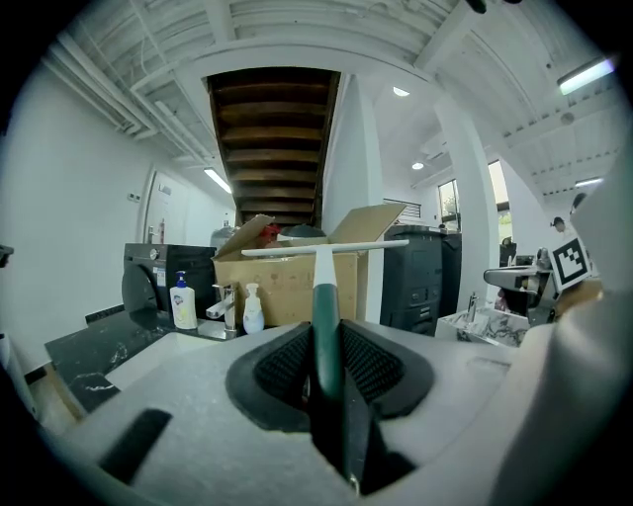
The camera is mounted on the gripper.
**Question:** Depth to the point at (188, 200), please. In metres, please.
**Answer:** 2.250 m

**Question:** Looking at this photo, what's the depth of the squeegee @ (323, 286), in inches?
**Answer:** 4.7 in

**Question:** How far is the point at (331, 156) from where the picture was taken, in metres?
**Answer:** 1.848 m

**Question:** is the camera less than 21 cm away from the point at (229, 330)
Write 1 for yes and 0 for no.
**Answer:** 0

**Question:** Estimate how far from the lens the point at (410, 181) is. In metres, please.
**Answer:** 6.027 m

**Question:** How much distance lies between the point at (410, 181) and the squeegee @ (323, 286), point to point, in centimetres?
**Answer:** 796.0 cm

